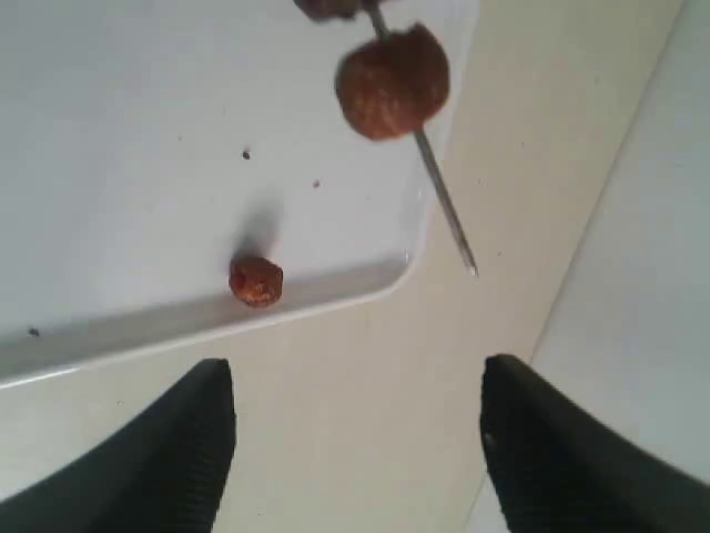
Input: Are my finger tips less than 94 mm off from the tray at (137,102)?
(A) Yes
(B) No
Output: B
